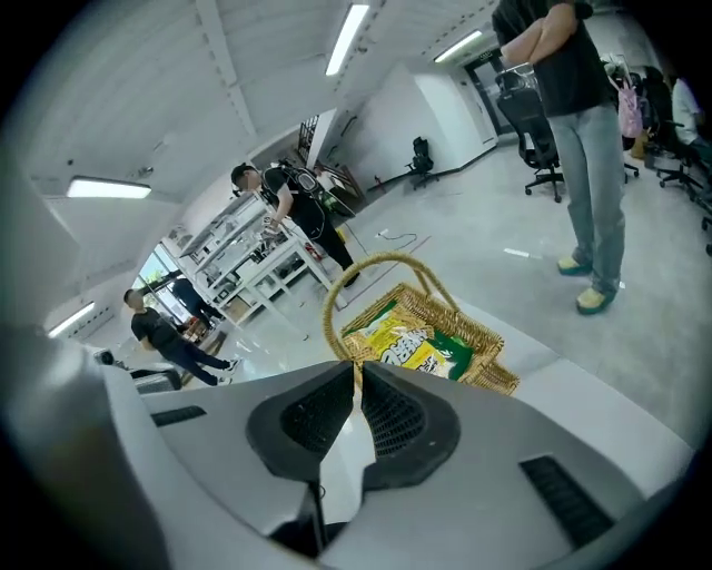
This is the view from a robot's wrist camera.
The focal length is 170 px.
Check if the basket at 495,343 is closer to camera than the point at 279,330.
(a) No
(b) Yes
b
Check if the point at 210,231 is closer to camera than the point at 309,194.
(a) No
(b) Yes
a
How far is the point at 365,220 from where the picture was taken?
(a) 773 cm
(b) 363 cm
b
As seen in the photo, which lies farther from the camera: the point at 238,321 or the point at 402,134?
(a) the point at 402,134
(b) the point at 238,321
a
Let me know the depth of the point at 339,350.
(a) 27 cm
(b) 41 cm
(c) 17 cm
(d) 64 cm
c
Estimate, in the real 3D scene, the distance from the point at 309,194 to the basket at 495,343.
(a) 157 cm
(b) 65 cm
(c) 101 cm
a
